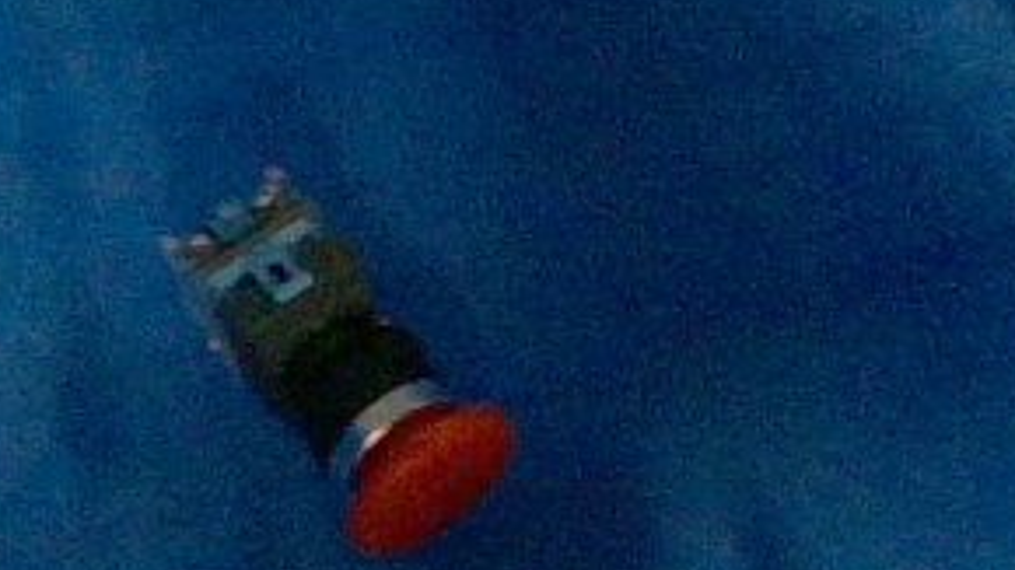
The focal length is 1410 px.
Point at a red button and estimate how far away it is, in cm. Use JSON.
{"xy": [435, 463], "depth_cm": 25.7}
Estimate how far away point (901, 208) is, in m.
0.33
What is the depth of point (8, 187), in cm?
33.6
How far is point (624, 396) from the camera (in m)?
0.31
